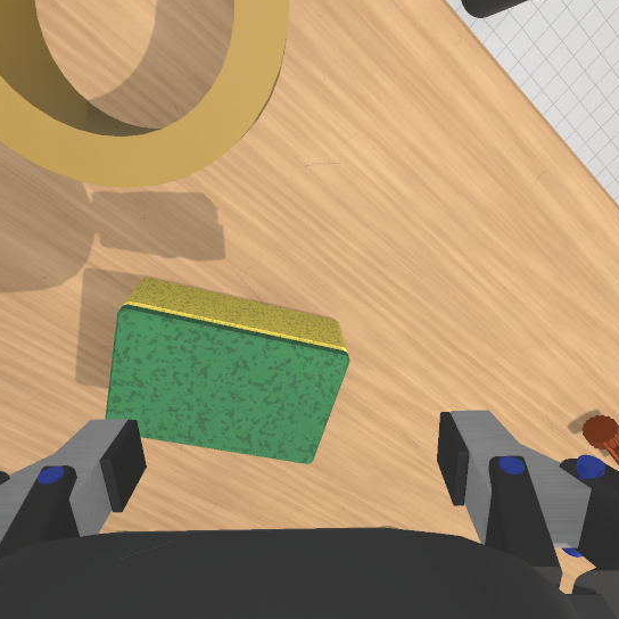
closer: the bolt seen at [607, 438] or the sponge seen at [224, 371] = the sponge
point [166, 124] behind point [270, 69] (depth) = 1.9 inches
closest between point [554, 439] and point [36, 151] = point [36, 151]
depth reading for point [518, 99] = 7.4 inches
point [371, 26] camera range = 6.8 inches
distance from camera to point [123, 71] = 6.8 inches
